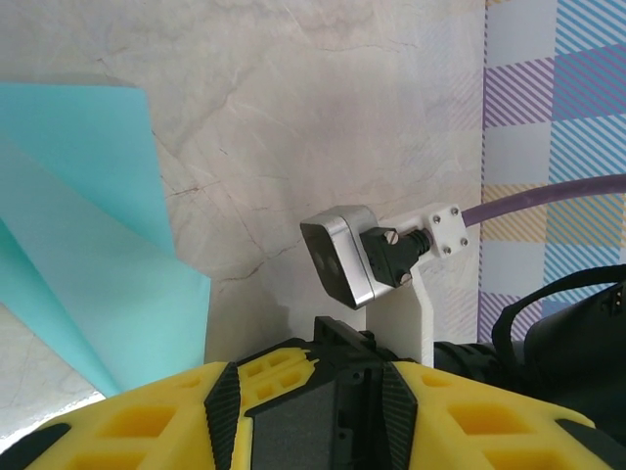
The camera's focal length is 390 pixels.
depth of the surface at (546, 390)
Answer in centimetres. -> 16.2
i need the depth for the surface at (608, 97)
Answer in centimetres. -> 50.1
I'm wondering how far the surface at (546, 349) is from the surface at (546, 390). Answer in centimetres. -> 1.7
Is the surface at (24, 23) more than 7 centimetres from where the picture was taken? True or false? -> true
